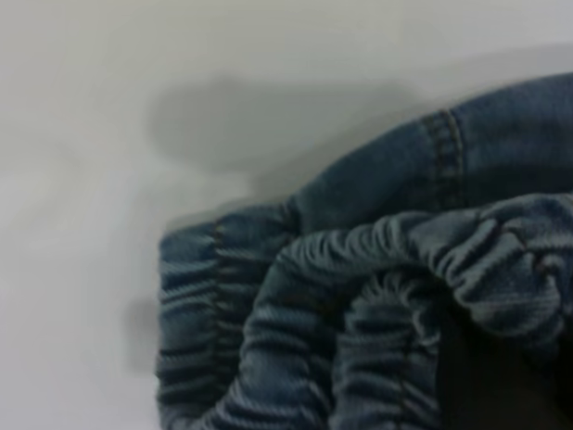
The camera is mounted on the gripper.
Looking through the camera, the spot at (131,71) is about 199 mm away.
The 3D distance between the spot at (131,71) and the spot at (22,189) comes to 55 mm.
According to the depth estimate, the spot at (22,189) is 196 mm from the camera.
